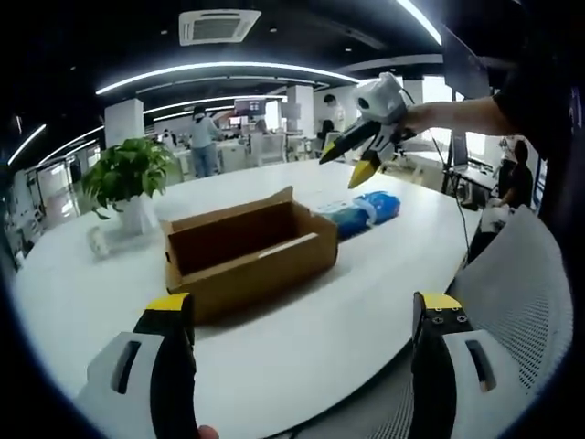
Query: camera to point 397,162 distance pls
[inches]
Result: approximately 144.4 inches
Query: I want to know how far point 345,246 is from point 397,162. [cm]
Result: approximately 395.1 centimetres
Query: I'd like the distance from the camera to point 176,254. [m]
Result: approximately 0.321 metres
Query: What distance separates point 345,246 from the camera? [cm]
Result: approximately 43.0 centimetres
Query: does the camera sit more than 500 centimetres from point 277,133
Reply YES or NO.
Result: NO
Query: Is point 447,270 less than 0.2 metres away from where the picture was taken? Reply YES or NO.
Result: NO
